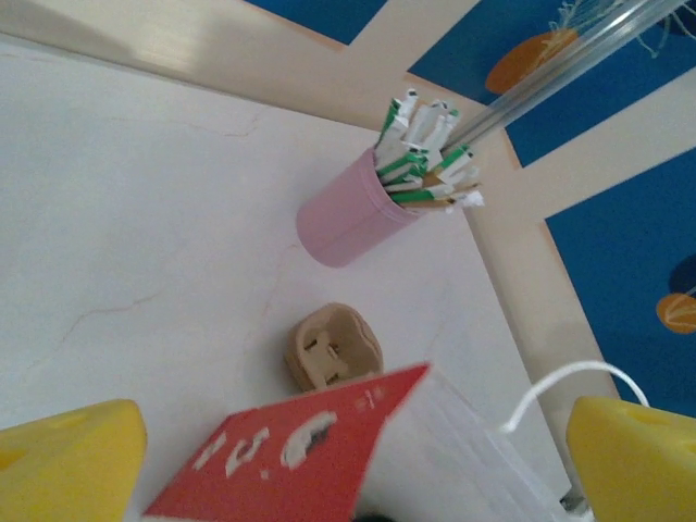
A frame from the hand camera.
The estimated depth of the bag @ column 314, row 451 from the camera is 224 millimeters.
The point at column 215, row 290 has a depth from the camera of 466 millimeters.
Measured point to point, the bag @ column 314, row 451 and the point at column 29, row 24 are 523 millimeters apart.
The distance from the camera to the point at column 12, row 158 is 390 millimeters.
Relative to the camera, the point at column 185, row 281 sits at a depth of 449 millimeters.
